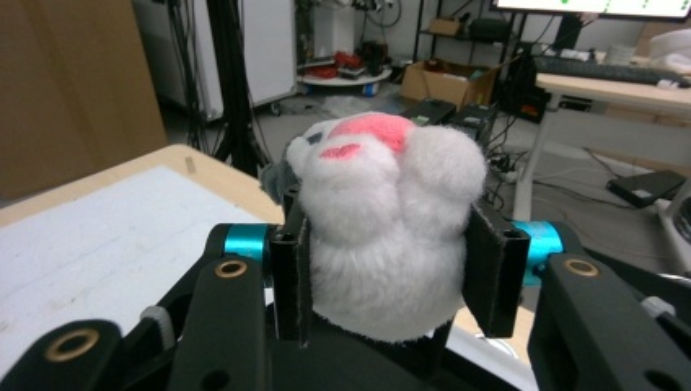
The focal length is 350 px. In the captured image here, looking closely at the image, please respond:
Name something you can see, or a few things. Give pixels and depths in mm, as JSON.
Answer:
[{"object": "white plush toy", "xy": [383, 220], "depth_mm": 86}]

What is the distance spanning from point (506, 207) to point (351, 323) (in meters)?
1.69

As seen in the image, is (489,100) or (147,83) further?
(489,100)

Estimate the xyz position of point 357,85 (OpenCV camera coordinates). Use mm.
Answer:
(107, -927, 2965)

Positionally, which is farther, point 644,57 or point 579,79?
point 644,57

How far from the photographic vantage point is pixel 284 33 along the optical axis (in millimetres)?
2449

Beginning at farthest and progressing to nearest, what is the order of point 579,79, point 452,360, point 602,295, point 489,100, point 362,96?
point 362,96
point 489,100
point 579,79
point 452,360
point 602,295

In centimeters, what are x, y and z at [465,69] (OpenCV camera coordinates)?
(84.3, -88.9, 247.0)

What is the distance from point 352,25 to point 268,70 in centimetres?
95.8

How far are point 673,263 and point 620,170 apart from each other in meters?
0.77

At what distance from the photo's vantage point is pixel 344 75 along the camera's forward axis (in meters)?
2.86

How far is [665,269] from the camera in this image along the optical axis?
1.31 metres

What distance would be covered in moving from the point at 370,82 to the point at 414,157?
9.556 feet

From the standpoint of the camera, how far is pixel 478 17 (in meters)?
2.73

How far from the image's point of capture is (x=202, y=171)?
0.61 m

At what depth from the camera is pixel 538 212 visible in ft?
5.22

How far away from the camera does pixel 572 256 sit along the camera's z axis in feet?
0.24

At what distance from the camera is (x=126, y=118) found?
5.813 ft
